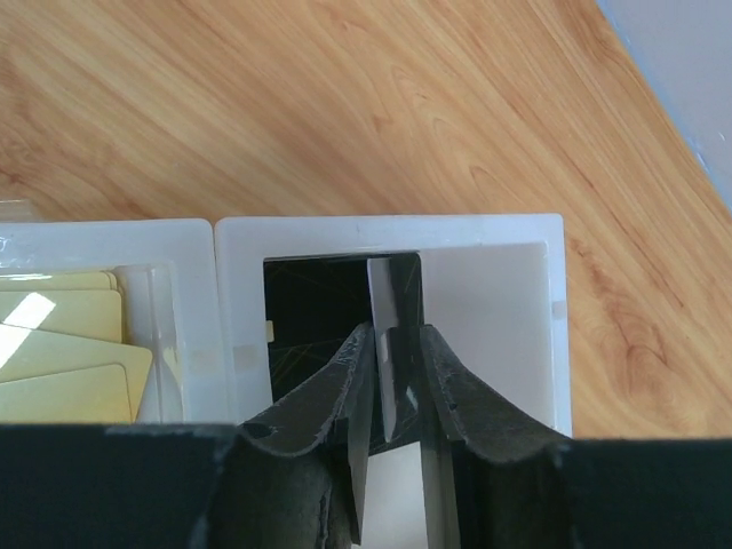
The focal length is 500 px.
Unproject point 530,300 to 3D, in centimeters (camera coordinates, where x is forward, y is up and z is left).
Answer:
(17.7, -1.0, -6.0)

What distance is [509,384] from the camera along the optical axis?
0.19 m

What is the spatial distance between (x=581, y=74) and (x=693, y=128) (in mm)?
105

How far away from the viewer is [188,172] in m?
0.20

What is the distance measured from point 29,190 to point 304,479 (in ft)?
0.57

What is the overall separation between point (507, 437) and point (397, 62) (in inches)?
8.16

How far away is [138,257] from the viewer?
118 millimetres

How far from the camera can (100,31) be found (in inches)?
7.24

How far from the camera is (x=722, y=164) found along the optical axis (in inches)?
13.21

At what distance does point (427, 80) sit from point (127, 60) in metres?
0.13

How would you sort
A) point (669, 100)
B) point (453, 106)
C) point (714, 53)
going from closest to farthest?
point (453, 106) < point (714, 53) < point (669, 100)

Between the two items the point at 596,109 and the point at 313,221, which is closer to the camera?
the point at 313,221

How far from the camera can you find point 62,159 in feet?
0.59

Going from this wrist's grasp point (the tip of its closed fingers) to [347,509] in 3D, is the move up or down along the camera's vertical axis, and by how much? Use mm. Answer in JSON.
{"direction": "down", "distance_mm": 18}

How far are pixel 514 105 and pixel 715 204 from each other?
0.21 m

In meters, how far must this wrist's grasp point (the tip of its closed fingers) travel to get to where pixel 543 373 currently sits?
0.06

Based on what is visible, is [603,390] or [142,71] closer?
[142,71]

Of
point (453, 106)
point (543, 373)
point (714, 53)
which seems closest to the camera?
point (543, 373)

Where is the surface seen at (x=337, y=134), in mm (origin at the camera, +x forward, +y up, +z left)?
(223, 63, 12)

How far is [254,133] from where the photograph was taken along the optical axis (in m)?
0.21

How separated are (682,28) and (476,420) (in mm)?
310

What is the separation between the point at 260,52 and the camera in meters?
0.21

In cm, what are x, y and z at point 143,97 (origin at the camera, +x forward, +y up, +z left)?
(18.9, 6.6, 8.2)

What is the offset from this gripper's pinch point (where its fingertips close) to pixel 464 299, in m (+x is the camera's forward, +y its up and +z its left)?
(0.061, 0.008, -0.033)

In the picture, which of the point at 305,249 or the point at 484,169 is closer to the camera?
the point at 305,249

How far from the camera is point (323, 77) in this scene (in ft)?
0.72

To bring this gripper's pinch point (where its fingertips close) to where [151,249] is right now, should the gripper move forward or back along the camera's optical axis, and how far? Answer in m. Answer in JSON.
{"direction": "back", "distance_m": 0.030}
